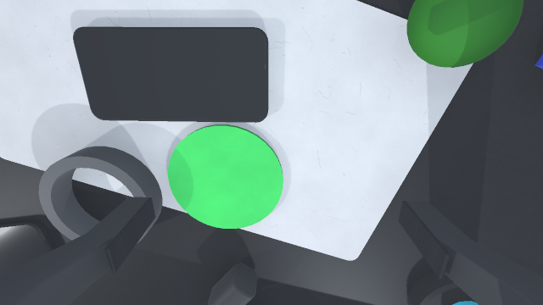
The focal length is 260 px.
distance camera the plug at (235,286)

I'd estimate 24.5 cm.

Who's closer to the camera, the surface at (484,43) or the coaster at (226,176)?

Should be the surface at (484,43).

How far into the scene is the surface at (116,285), counting from the camera?

Somewhere near 29.5 cm.

What distance separates the phone at (175,73) from the camera?

19.7 cm or so.

